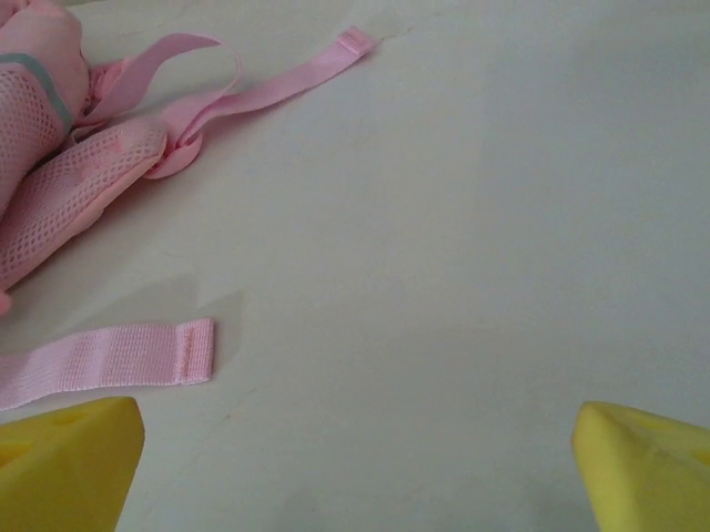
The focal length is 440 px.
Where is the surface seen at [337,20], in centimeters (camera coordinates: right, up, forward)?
(-0.9, 16.8, 29.7)

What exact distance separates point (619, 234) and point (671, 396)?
6.2 centimetres

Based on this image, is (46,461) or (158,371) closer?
(46,461)

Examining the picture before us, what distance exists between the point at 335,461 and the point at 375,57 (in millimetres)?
228

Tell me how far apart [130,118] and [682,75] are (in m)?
0.305

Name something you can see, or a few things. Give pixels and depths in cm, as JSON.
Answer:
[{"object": "longer pink webbing strap", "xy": [288, 77], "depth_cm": 25.8}]

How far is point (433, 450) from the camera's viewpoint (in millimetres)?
136

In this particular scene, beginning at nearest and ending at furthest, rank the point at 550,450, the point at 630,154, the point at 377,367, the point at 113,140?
the point at 550,450 → the point at 377,367 → the point at 630,154 → the point at 113,140

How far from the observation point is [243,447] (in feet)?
0.481

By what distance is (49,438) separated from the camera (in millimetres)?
72

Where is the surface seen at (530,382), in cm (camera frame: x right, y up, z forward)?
(5.9, -3.9, 14.2)

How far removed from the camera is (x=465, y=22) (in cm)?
26.8

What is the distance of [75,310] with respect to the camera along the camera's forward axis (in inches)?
7.62

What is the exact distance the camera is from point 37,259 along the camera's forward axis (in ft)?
0.665

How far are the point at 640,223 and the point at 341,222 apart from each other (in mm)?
120

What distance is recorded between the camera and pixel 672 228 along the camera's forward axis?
0.537ft

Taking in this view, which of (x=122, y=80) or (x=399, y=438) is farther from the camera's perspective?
(x=122, y=80)

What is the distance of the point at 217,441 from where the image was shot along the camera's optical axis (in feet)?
0.490
